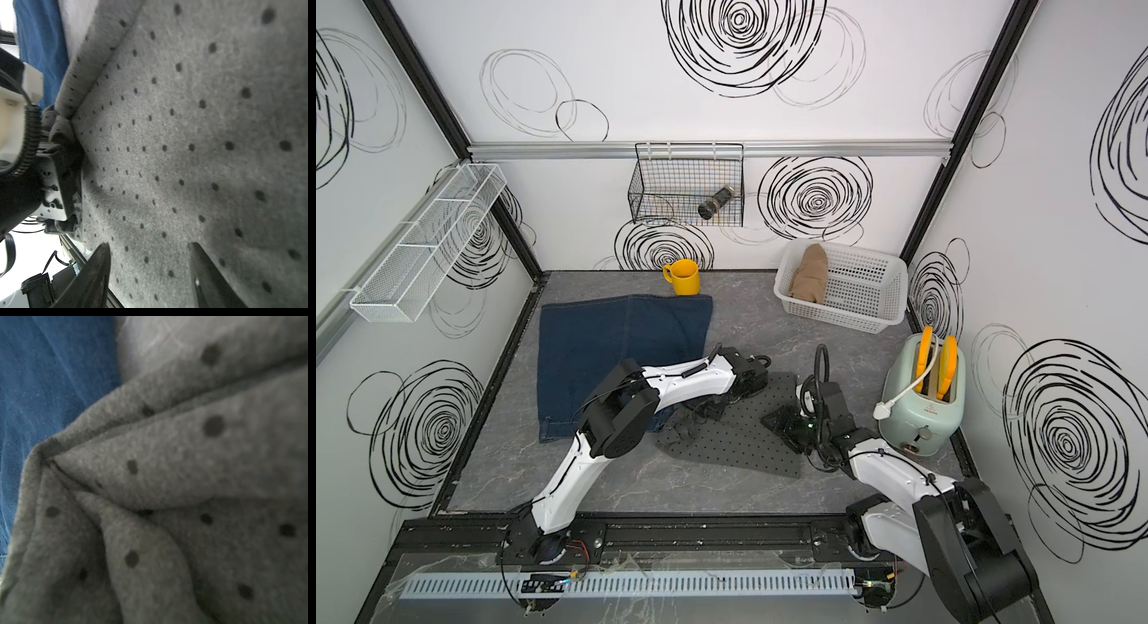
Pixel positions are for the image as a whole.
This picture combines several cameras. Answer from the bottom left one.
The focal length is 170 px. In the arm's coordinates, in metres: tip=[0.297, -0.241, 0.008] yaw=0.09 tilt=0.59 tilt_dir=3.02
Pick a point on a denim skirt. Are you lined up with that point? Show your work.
Denim skirt: at (13, 382)
Where the gripper would land: (137, 567)
Error right in the image ~ -0.086 m
Error up in the image ~ 0.092 m
Image right, in the arm's axes = (cos(yaw), sin(yaw)) = (cos(0.09), sin(0.09)) = (0.996, 0.090)
Image up, in the arm's axes = (-sin(yaw), cos(yaw)) = (-0.090, 0.996)
Move = error right * image right + error up * image up = -0.086 * (0.996, 0.090) + 0.092 * (-0.090, 0.996) = (-0.094, 0.084) m
Target = tip + move = (0.297, -0.241) + (-0.094, 0.084) = (0.203, -0.157) m
Length of the move = sqrt((-0.094)**2 + 0.084**2) = 0.126 m
Lined up (within 0.02 m)? 0.126 >= 0.02, so no
